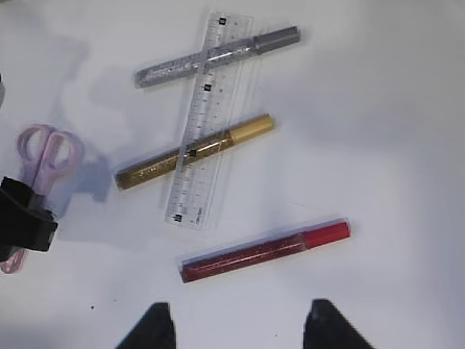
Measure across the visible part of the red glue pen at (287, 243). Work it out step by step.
True size ≈ 13.1 cm
Edges: (179, 273), (349, 227)
Apparent size = √((349 - 179)² + (273 - 227)²) = 176 px
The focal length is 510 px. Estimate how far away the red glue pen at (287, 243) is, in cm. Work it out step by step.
Depth = focal length · true size / apparent size = 510 · 13.1 / 176 = 38.0 cm
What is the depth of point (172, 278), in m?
0.399
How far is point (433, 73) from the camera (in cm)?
36.7
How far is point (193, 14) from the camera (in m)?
0.401
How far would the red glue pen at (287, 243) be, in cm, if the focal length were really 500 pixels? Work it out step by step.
Depth = focal length · true size / apparent size = 500 · 13.1 / 176 = 37.2 cm
